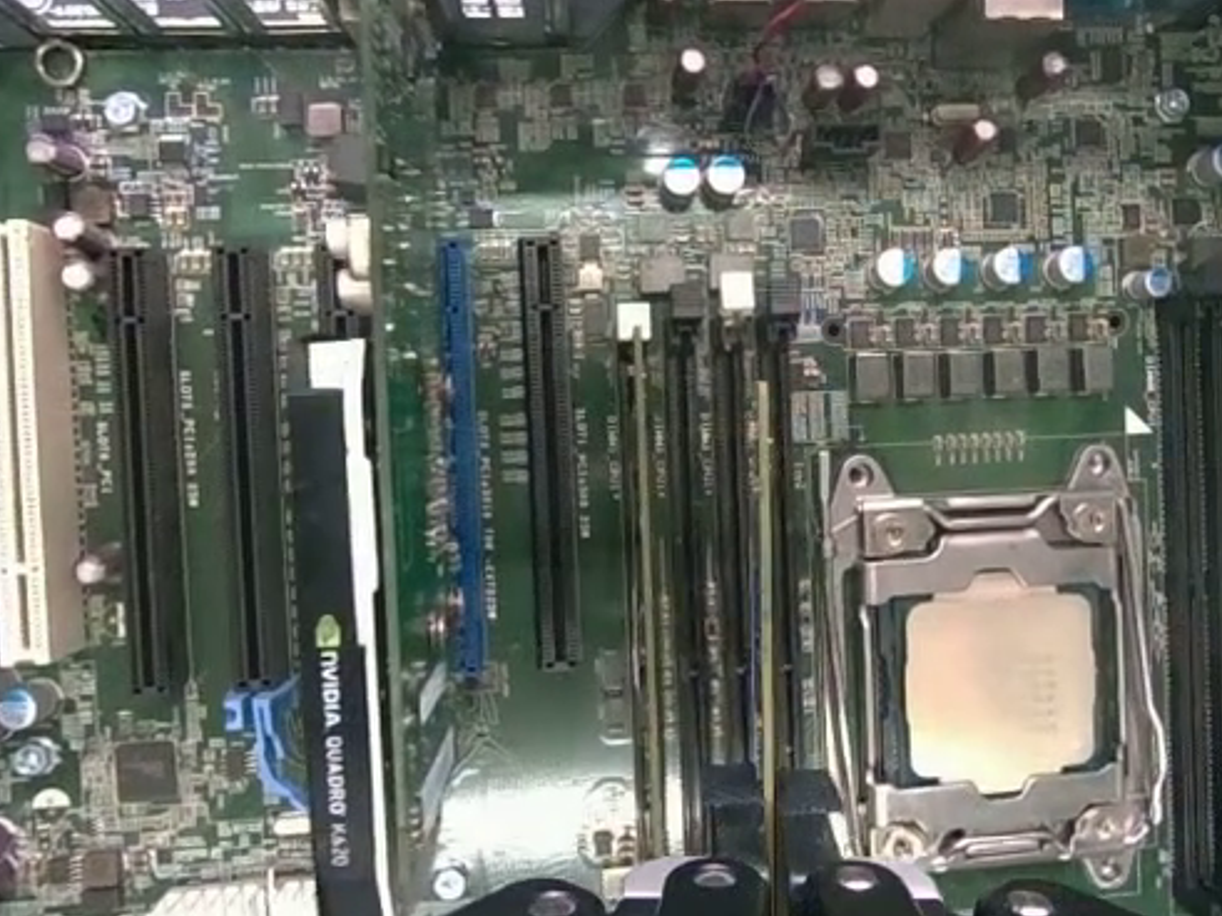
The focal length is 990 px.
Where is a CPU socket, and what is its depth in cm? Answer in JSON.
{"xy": [999, 740], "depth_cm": 21.7}
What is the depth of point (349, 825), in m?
0.141
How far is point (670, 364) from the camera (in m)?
0.209
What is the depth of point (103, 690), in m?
0.203
